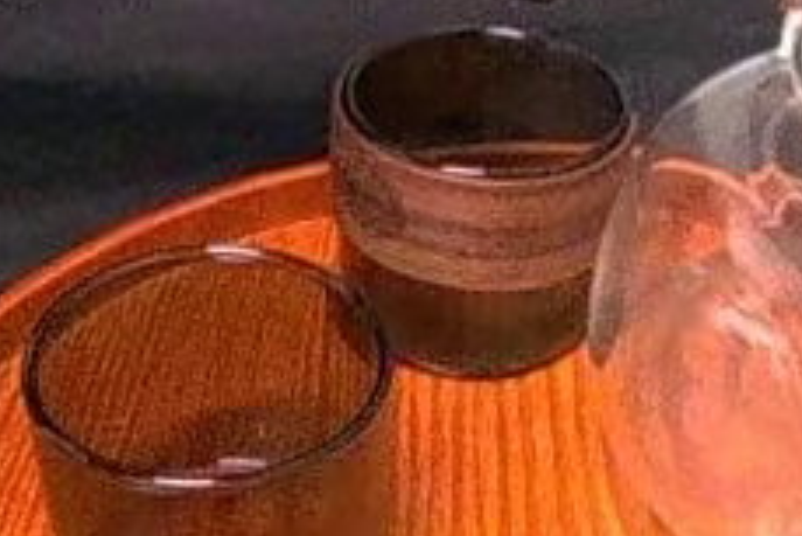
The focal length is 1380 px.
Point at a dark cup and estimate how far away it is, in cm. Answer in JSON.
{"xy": [204, 387], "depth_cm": 29.2}
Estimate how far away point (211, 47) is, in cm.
46.0
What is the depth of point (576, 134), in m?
0.338
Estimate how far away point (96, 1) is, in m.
0.483
